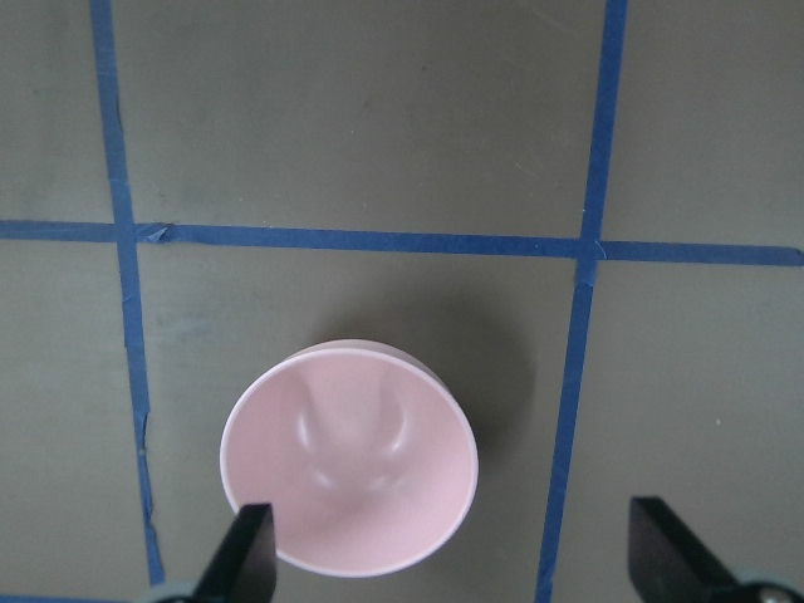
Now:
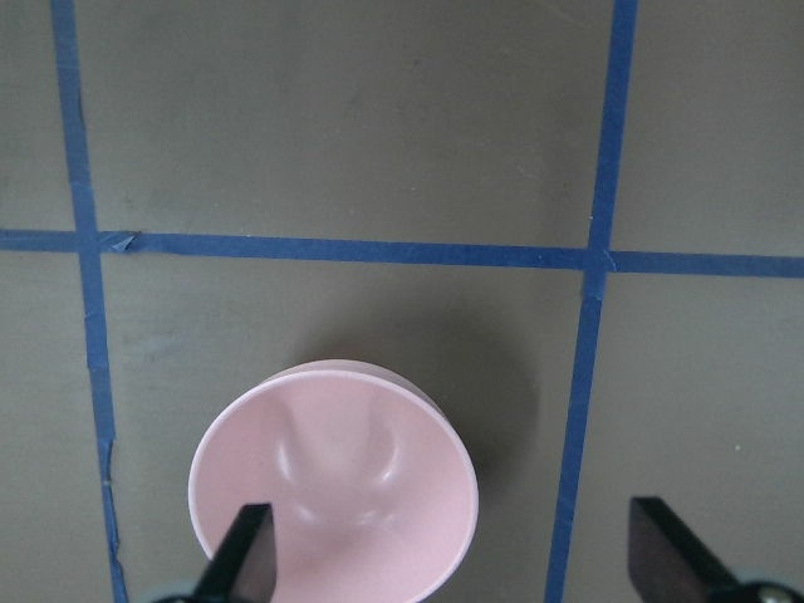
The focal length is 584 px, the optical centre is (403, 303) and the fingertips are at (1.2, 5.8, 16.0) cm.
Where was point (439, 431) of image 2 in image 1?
[443, 405]
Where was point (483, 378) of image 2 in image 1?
[484, 357]
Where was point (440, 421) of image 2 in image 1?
[444, 395]
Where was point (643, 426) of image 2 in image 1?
[631, 402]
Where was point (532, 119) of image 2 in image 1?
[529, 121]
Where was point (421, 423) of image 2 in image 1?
[427, 398]
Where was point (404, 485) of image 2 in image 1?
[412, 454]
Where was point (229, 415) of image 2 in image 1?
[254, 390]
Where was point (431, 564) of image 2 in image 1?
[435, 525]
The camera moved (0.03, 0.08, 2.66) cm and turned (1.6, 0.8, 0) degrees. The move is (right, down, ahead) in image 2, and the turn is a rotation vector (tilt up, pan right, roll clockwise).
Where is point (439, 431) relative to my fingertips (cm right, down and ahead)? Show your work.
In image 1: (443, 405)
Lens distortion: small
With the camera's turn undone = (443, 405) rotated by (-1.6, -0.8, 0) degrees = (435, 422)
Shift in y = 422 − 431 = -9 px, too small to triangulate
Estimated depth ≈ 25.3 cm
Right of the camera = (x − centre x) × depth ÷ focal length = (439 − 403) × 25.3 ÷ 584 = 1.6 cm
Down from the camera = (y − centre y) × depth ÷ focal length = (431 − 303) × 25.3 ÷ 584 = 5.5 cm
From the fingertips = (right, down, depth) − fingertips = (1.6, 5.5, 25.3) − (1.2, 5.8, 16.0) = (0.4, -0.3, 9.3) cm
Between the fingers? no
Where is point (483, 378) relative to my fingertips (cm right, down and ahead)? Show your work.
In image 1: (484, 357)
Lens distortion: small
With the camera's turn undone = (484, 357) rotated by (-1.6, -0.8, 0) degrees = (476, 373)
Shift in x = 476 − 483 = -7 px, too small to triangulate
Estimated depth ≈ 28.5 cm
Right of the camera = (x − centre x) × depth ÷ focal length = (483 − 403) × 28.5 ÷ 584 = 3.9 cm
Down from the camera = (y − centre y) × depth ÷ focal length = (378 − 303) × 28.5 ÷ 584 = 3.7 cm
From the fingertips = (right, down, depth) − fingertips = (3.9, 3.7, 28.5) − (1.2, 5.8, 16.0) = (2.7, -2.1, 12.5) cm
Between the fingers? no
